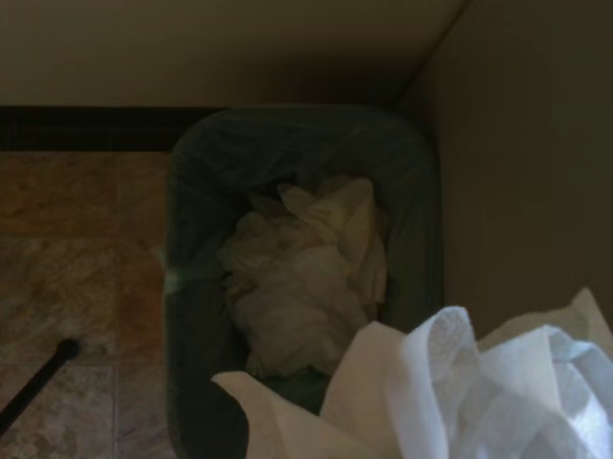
Q: distance between the bin seen at (x=192, y=288) and the surface at (x=477, y=113)? Report lengths in inches.
=> 12.2 in
How do the surface at (x=52, y=126) and the bin seen at (x=192, y=288) compare, which is closer to the camera?
=> The bin seen at (x=192, y=288)
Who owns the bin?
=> The photo can't tell.
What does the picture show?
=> A dim view down into a lined bin holding crumpled white paper or tissue, with more white paper in the foreground, beside walls and a brown tiled floor.
Does the gap between the lens and the surface at (x=66, y=234) exceed 17 in? Return a boolean.
=> True
What's the depth of the surface at (x=477, y=113) in this frame? Report lengths in inches.
=> 17.5 in
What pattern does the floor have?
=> The floor has a grid of mottled brown square tiles with visible seams.
